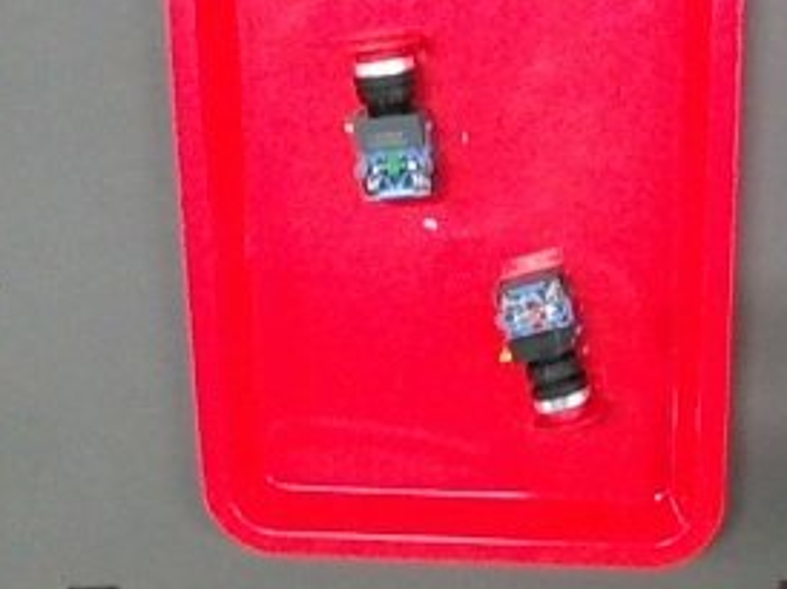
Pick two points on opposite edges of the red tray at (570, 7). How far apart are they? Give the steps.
Real size: about 26.9 cm
Edge pixels: (185, 221), (733, 221)
Size in the image = 733 - 185 = 548 px
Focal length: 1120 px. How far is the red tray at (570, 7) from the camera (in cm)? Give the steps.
Distance from the camera = focal length * real size / size in the image = 1120 * 26.9 / 548 = 55.0 cm
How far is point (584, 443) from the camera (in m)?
0.573
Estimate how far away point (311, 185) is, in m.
0.558
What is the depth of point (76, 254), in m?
0.578
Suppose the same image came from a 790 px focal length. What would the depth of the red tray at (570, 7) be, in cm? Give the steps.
Distance from the camera = focal length * real size / size in the image = 790 * 26.9 / 548 = 38.8 cm
